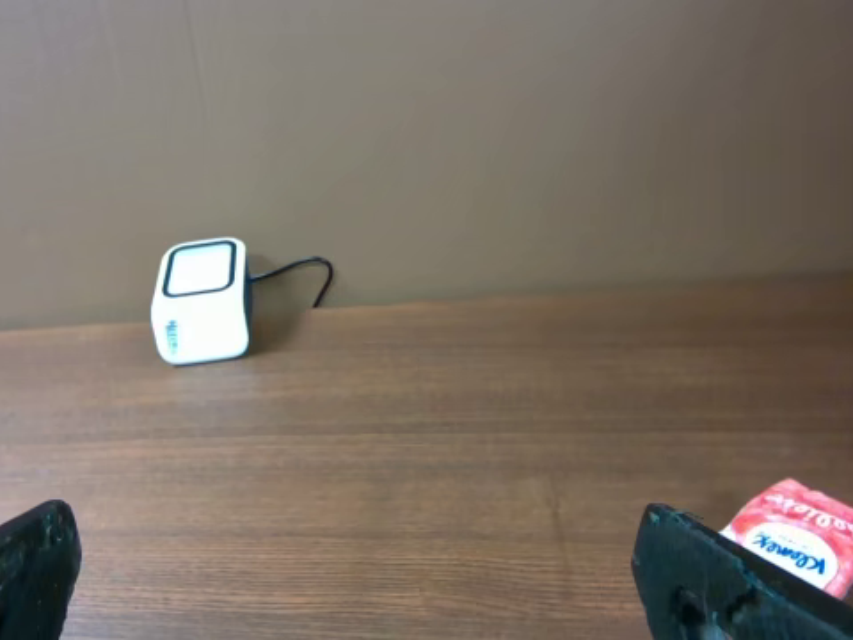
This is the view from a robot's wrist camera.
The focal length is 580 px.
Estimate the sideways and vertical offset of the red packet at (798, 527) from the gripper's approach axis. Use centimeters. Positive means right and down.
+20.5, +12.8
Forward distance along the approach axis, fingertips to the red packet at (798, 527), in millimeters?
131
